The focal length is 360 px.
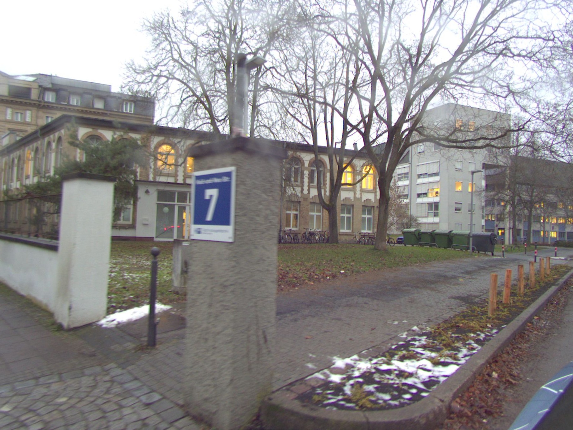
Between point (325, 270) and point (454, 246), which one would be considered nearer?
point (325, 270)

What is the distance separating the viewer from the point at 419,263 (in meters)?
13.1

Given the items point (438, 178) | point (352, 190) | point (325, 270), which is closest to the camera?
point (325, 270)

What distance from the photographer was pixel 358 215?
3076cm

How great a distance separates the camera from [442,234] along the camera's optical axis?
25936 millimetres

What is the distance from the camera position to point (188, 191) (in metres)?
23.6

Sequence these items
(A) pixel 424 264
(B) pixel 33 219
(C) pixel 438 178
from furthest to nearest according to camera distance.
(C) pixel 438 178, (A) pixel 424 264, (B) pixel 33 219

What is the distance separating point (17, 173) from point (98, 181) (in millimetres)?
34930

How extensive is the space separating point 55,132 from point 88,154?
329 inches

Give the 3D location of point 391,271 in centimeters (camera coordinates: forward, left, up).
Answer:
(1049, -303, -157)

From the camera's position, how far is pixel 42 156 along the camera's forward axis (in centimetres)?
2603

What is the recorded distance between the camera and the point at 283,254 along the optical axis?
13685mm

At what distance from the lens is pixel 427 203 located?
57.4 metres

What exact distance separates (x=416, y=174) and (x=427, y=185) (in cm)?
287

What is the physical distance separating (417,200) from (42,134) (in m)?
52.1

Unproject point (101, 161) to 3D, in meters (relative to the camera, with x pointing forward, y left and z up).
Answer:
(17.32, 9.25, 2.57)

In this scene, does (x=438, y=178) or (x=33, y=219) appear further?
(x=438, y=178)

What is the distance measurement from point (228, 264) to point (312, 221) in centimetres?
2004

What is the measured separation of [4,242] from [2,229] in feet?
4.50

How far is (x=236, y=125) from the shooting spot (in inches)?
108

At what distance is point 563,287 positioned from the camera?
9359 mm

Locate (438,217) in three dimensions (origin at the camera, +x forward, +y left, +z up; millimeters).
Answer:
(55821, -23210, -345)

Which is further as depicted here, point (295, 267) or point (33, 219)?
point (295, 267)
